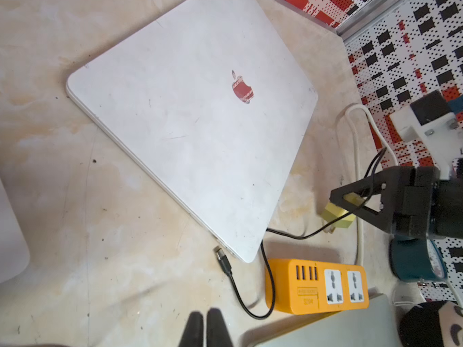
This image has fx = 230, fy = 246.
What is the depth gap between the gripper fingertips and the angled white laptop located at (198,94), along the approach direction only? Measure in cm. No need to be exact.

19 cm

The angled white laptop located at (198,94): lateral and vertical shift needed to align the TCP? Measure in cm. No need to be exact.

Left 0 cm; up 7 cm

